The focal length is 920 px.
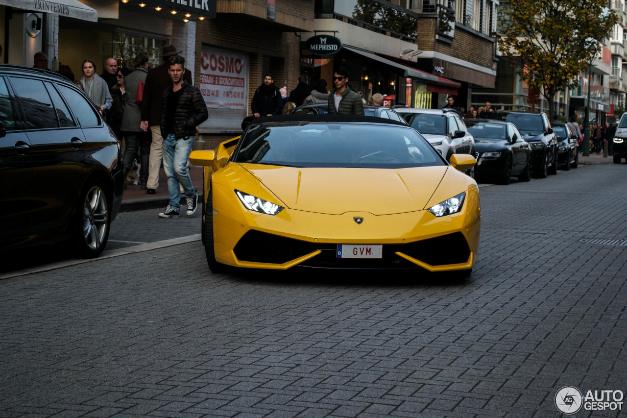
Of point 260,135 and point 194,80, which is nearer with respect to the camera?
point 260,135

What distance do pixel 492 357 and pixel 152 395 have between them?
1895 mm

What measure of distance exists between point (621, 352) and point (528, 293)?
70.2 inches

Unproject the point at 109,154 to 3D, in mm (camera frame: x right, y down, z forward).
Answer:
(-1930, -520, 8703)

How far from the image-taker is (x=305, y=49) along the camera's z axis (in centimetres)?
2767

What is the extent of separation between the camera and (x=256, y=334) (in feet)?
17.9

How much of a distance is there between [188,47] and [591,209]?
10.5 meters

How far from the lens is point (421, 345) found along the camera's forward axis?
208 inches

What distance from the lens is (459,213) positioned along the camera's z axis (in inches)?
282

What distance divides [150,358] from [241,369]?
54 cm

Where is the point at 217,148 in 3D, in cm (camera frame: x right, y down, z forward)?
(-103, -65, 985)

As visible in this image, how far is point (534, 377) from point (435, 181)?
3063 millimetres

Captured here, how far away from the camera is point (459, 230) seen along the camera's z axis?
7082 millimetres

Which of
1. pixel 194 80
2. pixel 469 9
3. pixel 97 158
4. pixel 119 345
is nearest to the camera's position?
pixel 119 345

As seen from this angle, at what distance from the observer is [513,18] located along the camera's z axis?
4003 centimetres

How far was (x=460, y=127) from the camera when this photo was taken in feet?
63.5

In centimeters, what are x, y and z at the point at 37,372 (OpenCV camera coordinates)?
(-139, 82, 462)

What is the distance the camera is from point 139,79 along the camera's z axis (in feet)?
46.8

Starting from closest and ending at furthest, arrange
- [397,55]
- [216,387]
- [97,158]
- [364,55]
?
[216,387]
[97,158]
[364,55]
[397,55]

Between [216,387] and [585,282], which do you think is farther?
[585,282]

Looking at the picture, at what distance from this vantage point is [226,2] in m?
21.8

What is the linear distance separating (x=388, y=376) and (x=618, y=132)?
1379 inches
